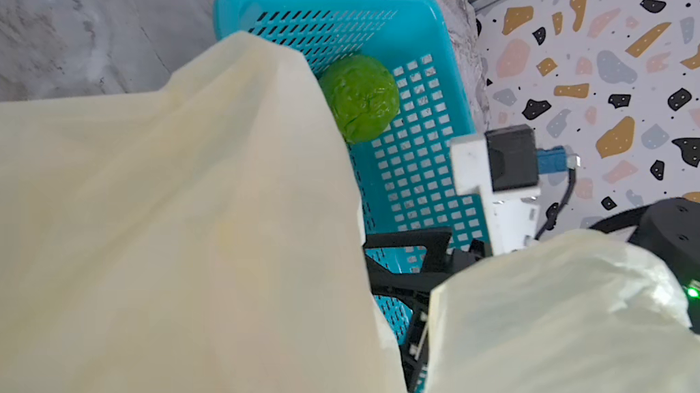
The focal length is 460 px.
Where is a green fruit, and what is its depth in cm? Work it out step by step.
Pixel: (357, 84)
Endpoints: (345, 58), (381, 134)
Span in the image = √((381 − 345)² + (134 − 58)²) = 84 px
Actual span ≈ 6.8 cm
Distance = focal length × actual span ÷ span in the image = 460 × 6.8 ÷ 84 = 37.2 cm
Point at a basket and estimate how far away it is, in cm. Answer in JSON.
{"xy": [331, 13], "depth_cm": 31.2}
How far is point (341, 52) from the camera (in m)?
0.398
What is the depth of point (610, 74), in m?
0.696
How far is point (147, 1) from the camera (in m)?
0.311
